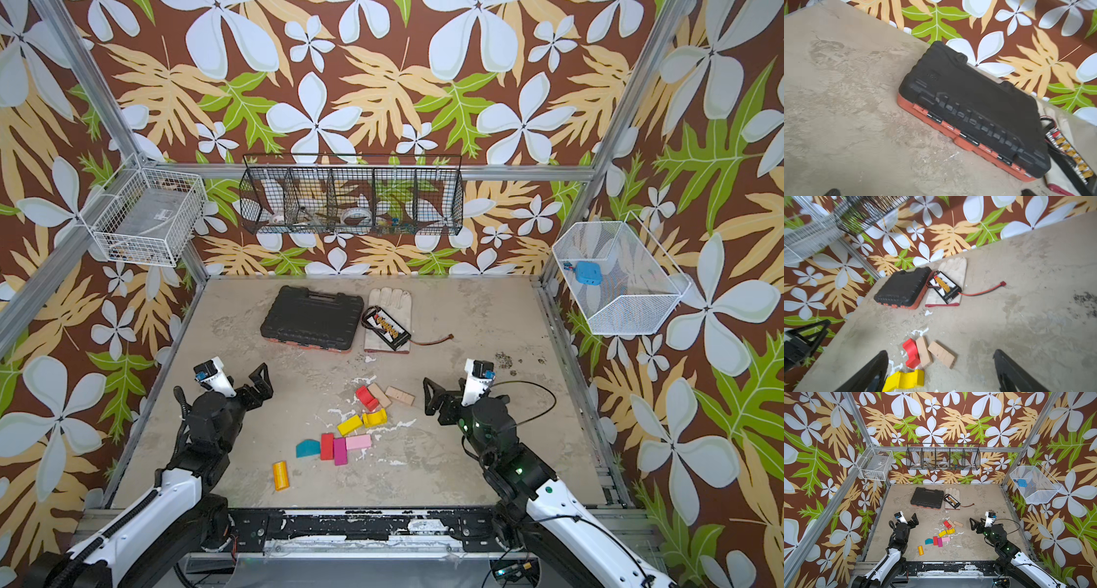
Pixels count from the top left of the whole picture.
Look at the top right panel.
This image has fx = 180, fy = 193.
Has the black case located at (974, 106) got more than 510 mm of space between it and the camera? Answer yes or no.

No.

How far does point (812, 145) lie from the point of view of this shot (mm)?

207 mm.

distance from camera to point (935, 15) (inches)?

19.8 in.

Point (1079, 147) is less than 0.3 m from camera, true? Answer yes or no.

No.

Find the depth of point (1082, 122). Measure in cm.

61.0 cm.

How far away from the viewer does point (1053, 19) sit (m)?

0.490 m.

